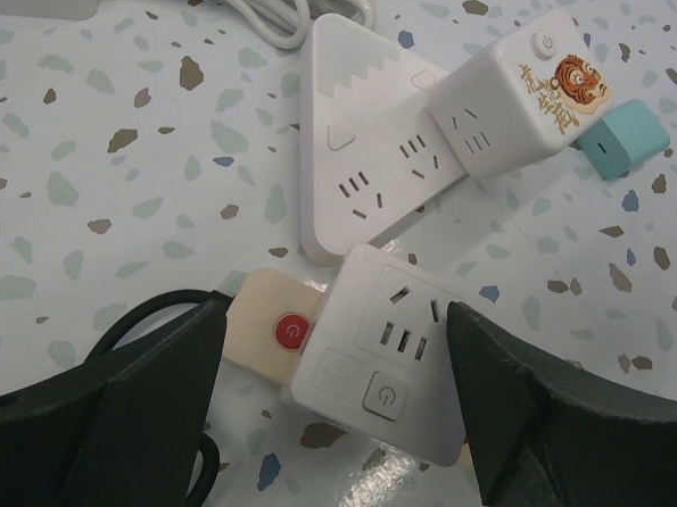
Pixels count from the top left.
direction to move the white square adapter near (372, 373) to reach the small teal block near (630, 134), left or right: right
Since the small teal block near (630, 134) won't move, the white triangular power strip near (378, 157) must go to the right in the image to meet it.
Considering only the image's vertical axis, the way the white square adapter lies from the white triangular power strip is down.
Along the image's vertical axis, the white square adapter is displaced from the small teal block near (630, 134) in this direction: down.
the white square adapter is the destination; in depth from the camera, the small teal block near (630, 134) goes closer
